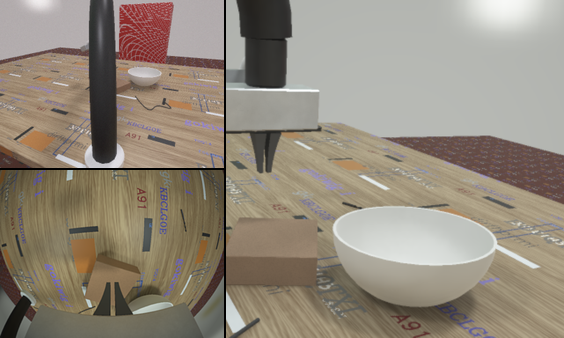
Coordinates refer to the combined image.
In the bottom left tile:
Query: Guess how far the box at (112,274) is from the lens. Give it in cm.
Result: About 16.8 centimetres from the camera.
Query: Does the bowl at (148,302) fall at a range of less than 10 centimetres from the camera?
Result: No.
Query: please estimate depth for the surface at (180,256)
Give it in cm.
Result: The surface at (180,256) sits about 19.4 centimetres away.
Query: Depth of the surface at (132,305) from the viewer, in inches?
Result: Looks like 7.7 inches.
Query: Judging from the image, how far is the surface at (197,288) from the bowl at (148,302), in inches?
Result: Roughly 12.9 inches.
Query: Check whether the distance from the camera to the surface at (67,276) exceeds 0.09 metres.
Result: Yes.
